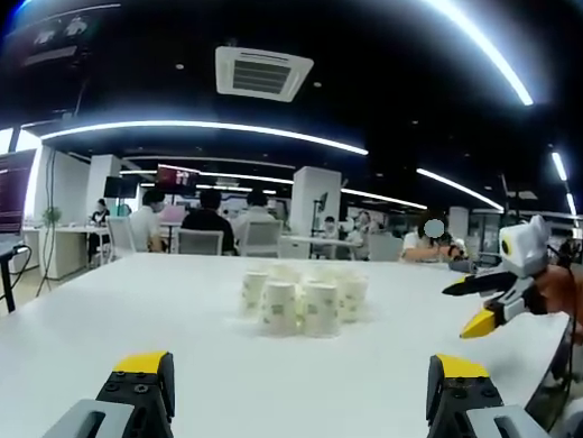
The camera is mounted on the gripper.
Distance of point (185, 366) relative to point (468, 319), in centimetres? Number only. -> 56.7
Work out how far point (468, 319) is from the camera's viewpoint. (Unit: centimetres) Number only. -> 39.9
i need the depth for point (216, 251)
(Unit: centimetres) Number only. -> 204.4
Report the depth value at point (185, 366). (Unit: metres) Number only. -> 0.227
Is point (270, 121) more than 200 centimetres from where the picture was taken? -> Yes.
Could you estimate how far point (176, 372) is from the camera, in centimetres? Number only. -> 21.2
